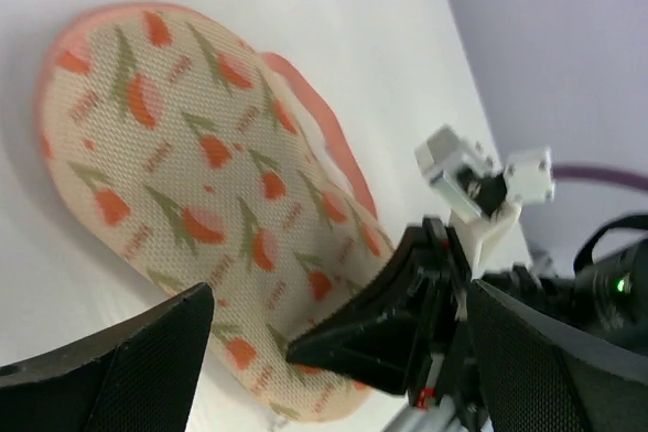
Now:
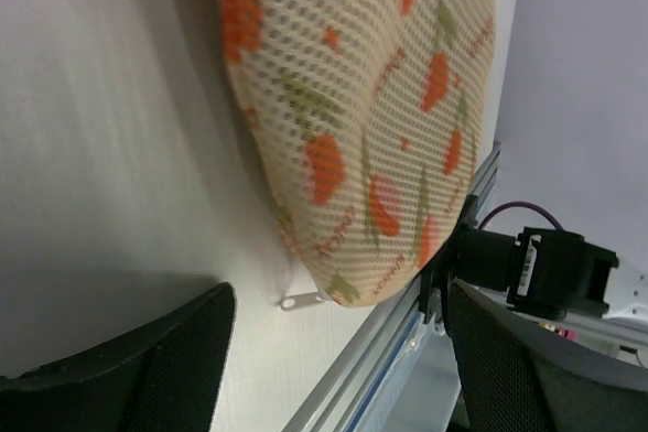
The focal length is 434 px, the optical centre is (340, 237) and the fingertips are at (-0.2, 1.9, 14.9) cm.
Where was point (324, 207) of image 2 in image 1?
[246, 370]
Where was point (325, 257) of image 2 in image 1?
[259, 394]
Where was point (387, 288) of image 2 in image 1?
[330, 407]
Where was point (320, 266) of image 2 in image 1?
[260, 399]
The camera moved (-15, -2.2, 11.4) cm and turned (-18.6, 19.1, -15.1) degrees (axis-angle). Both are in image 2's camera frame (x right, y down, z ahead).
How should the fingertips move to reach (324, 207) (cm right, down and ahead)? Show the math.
Match in image 1: (246, 370)
Lens distortion: small
Without the rotation = (246, 370) rotated by (18.6, -19.1, 15.1) degrees = (66, 181)
Parallax in x = 66 - 324 = -258 px
Pixels from centre = 66 - 340 = -274 px
Depth = (focal length · move right - pixels from centre · move ahead) / parallax = (434 · (-15) - (-274) · 11.4) / (-258) = (-6510 - (-3123.6)) / (-258) = -3386.4 / (-258) = 13.1 cm
Right of the camera = (x - centre x) · depth / focal length = (324 - 340) · 13.1 / 434 = -0.5 cm
Down from the camera = (y - centre y) · depth / focal length = (207 - 237) · 13.1 / 434 = -0.9 cm
Offset = (right, down, depth) - fingertips = (-0.5, -0.9, 13.1) - (-0.2, 1.9, 14.9) = (-0.3, -2.8, -1.8) cm
Between the fingers? no
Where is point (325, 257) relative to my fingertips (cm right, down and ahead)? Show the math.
Match in image 1: (259, 394)
Lens distortion: small
Without the rotation = (259, 394) rotated by (18.6, -19.1, 15.1) degrees = (79, 210)
Parallax in x = 79 - 325 = -246 px
Pixels from centre = 79 - 340 = -261 px
Depth = (focal length · move right - pixels from centre · move ahead) / parallax = (434 · (-15) - (-261) · 11.4) / (-246) = (-6510 - (-2975.4)) / (-246) = -3534.6 / (-246) = 14.4 cm
Right of the camera = (x - centre x) · depth / focal length = (325 - 340) · 14.4 / 434 = -0.5 cm
Down from the camera = (y - centre y) · depth / focal length = (257 - 237) · 14.4 / 434 = 0.7 cm
Offset = (right, down, depth) - fingertips = (-0.5, 0.7, 14.4) - (-0.2, 1.9, 14.9) = (-0.3, -1.2, -0.5) cm
Between the fingers? maybe
